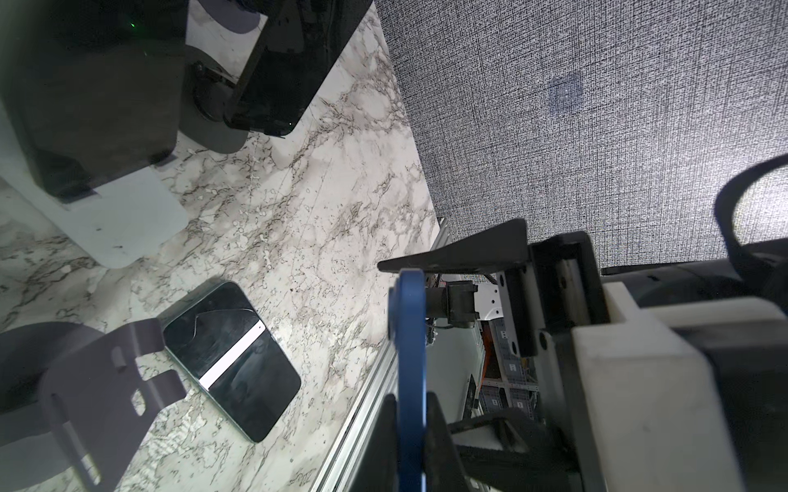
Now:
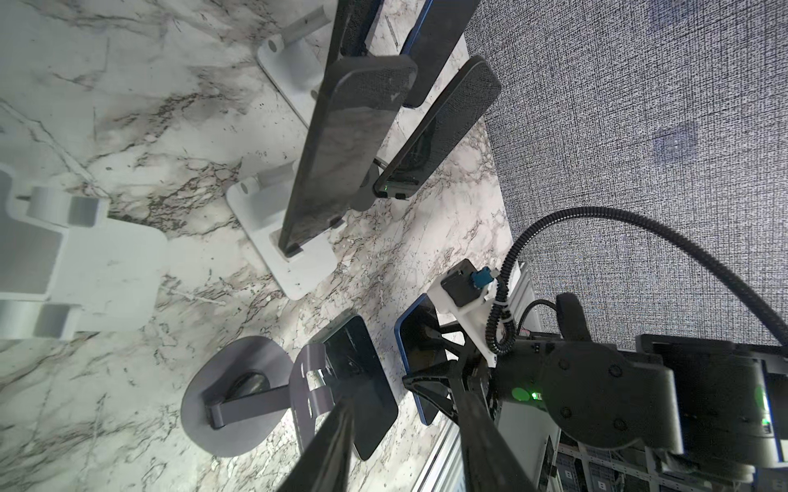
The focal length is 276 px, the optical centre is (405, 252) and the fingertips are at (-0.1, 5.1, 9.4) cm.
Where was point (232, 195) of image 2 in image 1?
out of view
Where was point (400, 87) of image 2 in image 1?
out of view
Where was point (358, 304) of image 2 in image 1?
[232, 269]
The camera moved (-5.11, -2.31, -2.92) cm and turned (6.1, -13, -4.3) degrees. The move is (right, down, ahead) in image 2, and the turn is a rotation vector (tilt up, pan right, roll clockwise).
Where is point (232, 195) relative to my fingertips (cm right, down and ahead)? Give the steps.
Same point in image 1: out of view, so can't triangulate
Estimated depth ≈ 23.1 cm
Right of the camera ≈ -14.6 cm
Down from the camera ≈ -4.5 cm
Offset = (right, down, depth) - fingertips = (-14.6, -4.5, 23.1) - (-0.1, 5.1, 9.4) = (-14.5, -9.6, 13.7) cm
Between the fingers? no
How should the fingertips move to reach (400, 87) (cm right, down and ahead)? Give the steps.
Same point in image 1: out of view, so can't triangulate
Estimated depth ≈ 16.1 cm
Right of the camera ≈ -0.3 cm
Down from the camera ≈ -9.0 cm
Offset = (right, down, depth) - fingertips = (-0.3, -9.0, 16.1) - (-0.1, 5.1, 9.4) = (-0.2, -14.1, 6.7) cm
Between the fingers? no
